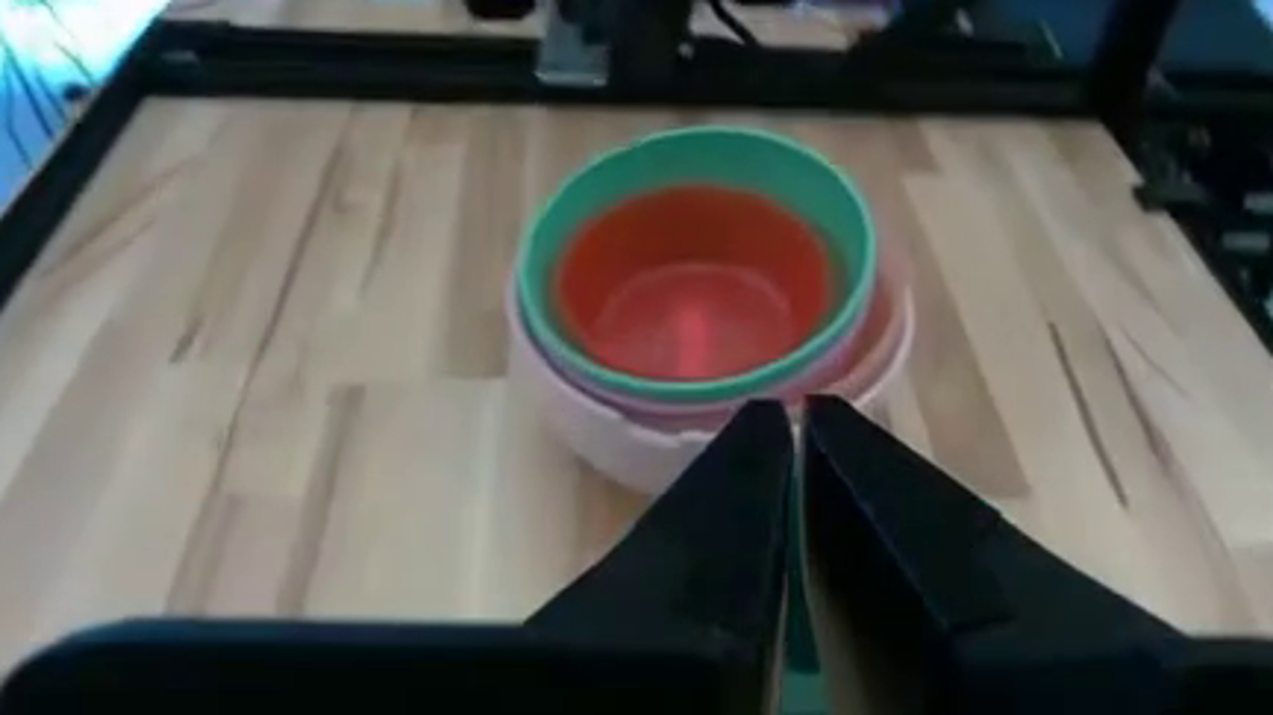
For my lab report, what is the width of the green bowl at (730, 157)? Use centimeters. Looks like 15.1 centimeters.
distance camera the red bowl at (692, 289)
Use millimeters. It's about 469 millimeters away.
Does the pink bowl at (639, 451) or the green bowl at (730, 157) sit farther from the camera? The farther one is the green bowl.
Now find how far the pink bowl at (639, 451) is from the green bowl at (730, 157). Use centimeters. Straight line: 15.2 centimeters.
